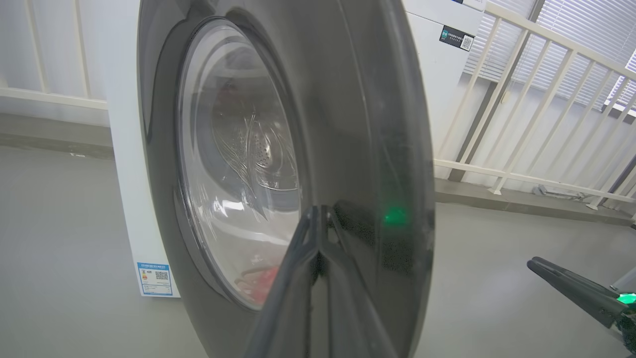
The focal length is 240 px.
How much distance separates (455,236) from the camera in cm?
123.6

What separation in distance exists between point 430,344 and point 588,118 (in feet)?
6.337

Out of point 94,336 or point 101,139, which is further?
point 101,139

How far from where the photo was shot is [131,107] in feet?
1.276

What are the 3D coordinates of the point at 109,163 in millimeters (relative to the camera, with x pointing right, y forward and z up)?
(-1045, 1151, 139)

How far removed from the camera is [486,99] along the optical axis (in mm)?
1475

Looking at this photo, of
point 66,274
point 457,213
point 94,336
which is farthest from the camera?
point 457,213

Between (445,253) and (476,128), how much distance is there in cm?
94.1

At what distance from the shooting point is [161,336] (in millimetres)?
546

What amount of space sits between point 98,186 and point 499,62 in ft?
6.954

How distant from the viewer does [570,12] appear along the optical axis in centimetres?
117.5

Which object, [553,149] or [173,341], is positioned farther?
[553,149]

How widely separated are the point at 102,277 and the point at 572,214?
103.47 inches

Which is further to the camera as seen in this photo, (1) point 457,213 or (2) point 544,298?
(1) point 457,213

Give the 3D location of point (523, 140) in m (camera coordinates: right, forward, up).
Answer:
(1.345, 1.545, 0.336)

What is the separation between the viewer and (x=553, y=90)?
139.5 cm

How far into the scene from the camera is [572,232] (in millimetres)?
1572

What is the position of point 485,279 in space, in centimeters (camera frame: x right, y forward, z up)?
(69.1, 98.7, -36.5)

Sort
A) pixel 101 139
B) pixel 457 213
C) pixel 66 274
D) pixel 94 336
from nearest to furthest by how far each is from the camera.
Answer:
pixel 94 336
pixel 66 274
pixel 101 139
pixel 457 213

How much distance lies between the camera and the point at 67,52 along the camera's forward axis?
983 mm

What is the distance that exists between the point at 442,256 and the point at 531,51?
4.215 ft

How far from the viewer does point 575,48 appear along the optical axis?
124.0cm

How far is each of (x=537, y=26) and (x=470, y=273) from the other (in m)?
1.318
